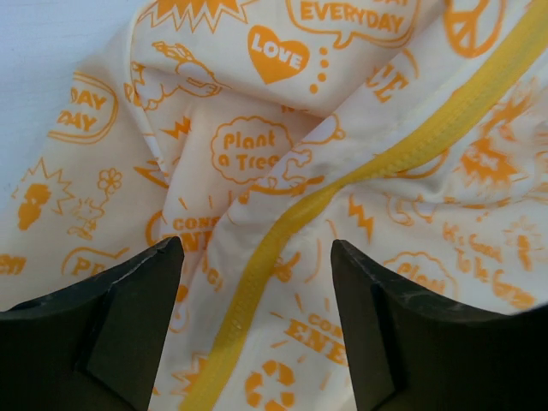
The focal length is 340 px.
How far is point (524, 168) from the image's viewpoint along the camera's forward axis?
178 mm

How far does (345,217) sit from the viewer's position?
0.18m

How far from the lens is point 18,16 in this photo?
0.20 m

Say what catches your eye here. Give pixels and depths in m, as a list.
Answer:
- yellow zipper [282,232]: 0.165 m

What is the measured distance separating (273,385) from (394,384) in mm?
121

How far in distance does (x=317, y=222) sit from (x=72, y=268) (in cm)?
14.2

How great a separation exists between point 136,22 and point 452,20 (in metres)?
0.14

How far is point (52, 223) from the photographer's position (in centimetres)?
18.3

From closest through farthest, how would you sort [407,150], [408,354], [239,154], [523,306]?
[408,354], [407,150], [239,154], [523,306]

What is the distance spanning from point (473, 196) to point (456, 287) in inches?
2.06

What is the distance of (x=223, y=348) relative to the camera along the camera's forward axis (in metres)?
0.17

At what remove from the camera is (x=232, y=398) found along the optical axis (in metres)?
0.18

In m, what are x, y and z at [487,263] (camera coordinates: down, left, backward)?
(0.032, -0.130, -0.197)

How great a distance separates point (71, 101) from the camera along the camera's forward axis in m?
0.18

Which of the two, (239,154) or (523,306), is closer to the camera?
(239,154)

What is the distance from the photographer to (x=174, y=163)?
17.6 centimetres

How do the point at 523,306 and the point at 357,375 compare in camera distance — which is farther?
the point at 523,306

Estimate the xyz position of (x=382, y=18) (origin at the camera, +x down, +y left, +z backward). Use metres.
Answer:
(-0.091, -0.055, -0.159)
